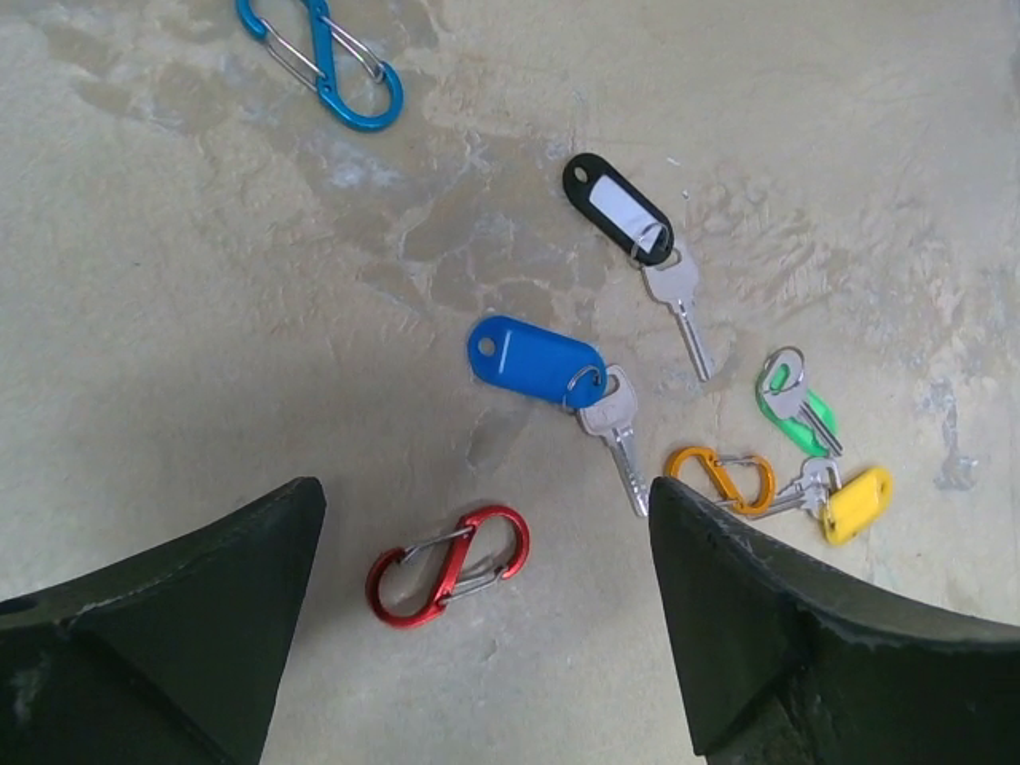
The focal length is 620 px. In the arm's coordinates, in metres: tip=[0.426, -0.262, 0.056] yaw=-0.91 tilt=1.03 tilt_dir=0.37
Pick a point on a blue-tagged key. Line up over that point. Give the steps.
Blue-tagged key: pixel (518, 357)
Where the gripper would land: (433, 488)
Gap right in the image ~ 0.025 m
Gap up in the image ~ 0.040 m
Image right, in the arm's axes = (cos(yaw), sin(yaw)) = (cos(-0.91), sin(-0.91)) = (0.614, -0.790)
Image up, in the arm's axes = (-sin(yaw), cos(yaw)) = (0.790, 0.614)
Move = gap right * image right + gap up * image up = 0.025 * (0.614, -0.790) + 0.040 * (0.790, 0.614) = (0.047, 0.005) m
New position = tip + move = (0.426, -0.262) + (0.047, 0.005) = (0.473, -0.257) m
Length of the move = sqrt(0.047**2 + 0.005**2) = 0.047 m
Already lined up (within 0.02 m)? 0.047 >= 0.02, so no
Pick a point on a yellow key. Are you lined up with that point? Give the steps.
Yellow key: pixel (858, 502)
Where the gripper would land: (433, 488)
Gap right in the image ~ 0.184 m
Gap up in the image ~ -0.009 m
Image right, in the arm's axes = (cos(yaw), sin(yaw)) = (cos(-0.91), sin(-0.91)) = (0.614, -0.790)
Image up, in the arm's axes = (-sin(yaw), cos(yaw)) = (0.790, 0.614)
Move = gap right * image right + gap up * image up = 0.184 * (0.614, -0.790) + (-0.009) * (0.790, 0.614) = (0.106, -0.151) m
New position = tip + move = (0.426, -0.262) + (0.106, -0.151) = (0.532, -0.413) m
Length of the move = sqrt(0.106**2 + (-0.151)**2) = 0.184 m
Lined up (within 0.02 m)? 0.184 >= 0.02, so no
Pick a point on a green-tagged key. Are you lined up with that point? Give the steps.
Green-tagged key: pixel (799, 413)
Where the gripper would land: (433, 488)
Gap right in the image ~ 0.152 m
Gap up in the image ~ 0.028 m
Image right, in the arm's axes = (cos(yaw), sin(yaw)) = (cos(-0.91), sin(-0.91)) = (0.614, -0.790)
Image up, in the arm's axes = (-sin(yaw), cos(yaw)) = (0.790, 0.614)
Move = gap right * image right + gap up * image up = 0.152 * (0.614, -0.790) + 0.028 * (0.790, 0.614) = (0.115, -0.103) m
New position = tip + move = (0.426, -0.262) + (0.115, -0.103) = (0.541, -0.365) m
Length of the move = sqrt(0.115**2 + (-0.103)**2) = 0.154 m
Lined up (within 0.02 m)? 0.154 >= 0.02, so no
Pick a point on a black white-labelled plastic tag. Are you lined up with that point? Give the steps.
Black white-labelled plastic tag: pixel (600, 192)
Where the gripper would land: (433, 488)
Gap right in the image ~ 0.056 m
Gap up in the image ~ 0.100 m
Image right, in the arm's axes = (cos(yaw), sin(yaw)) = (cos(-0.91), sin(-0.91)) = (0.614, -0.790)
Image up, in the arm's axes = (-sin(yaw), cos(yaw)) = (0.790, 0.614)
Move = gap right * image right + gap up * image up = 0.056 * (0.614, -0.790) + 0.100 * (0.790, 0.614) = (0.113, 0.017) m
New position = tip + move = (0.426, -0.262) + (0.113, 0.017) = (0.539, -0.245) m
Length of the move = sqrt(0.113**2 + 0.017**2) = 0.114 m
Lined up (within 0.02 m)? 0.114 >= 0.02, so no
